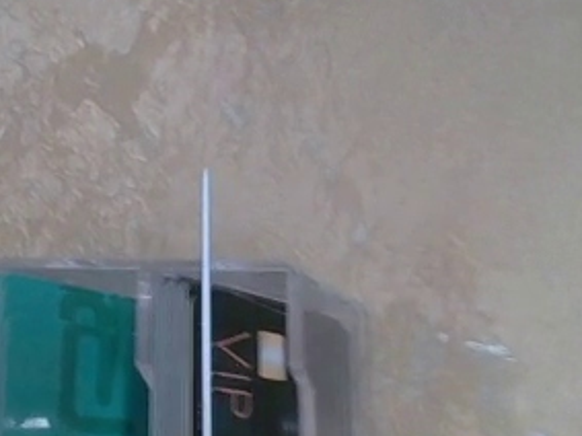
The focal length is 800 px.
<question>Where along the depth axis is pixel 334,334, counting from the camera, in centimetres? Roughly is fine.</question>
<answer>21 centimeters</answer>
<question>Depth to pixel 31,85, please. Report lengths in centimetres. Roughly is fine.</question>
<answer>25 centimeters</answer>
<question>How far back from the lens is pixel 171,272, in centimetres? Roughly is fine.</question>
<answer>17 centimeters</answer>
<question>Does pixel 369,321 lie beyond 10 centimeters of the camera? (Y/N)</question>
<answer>Y</answer>
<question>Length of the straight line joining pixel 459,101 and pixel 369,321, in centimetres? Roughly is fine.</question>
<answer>7 centimeters</answer>
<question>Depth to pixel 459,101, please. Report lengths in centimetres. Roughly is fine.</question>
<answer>24 centimeters</answer>
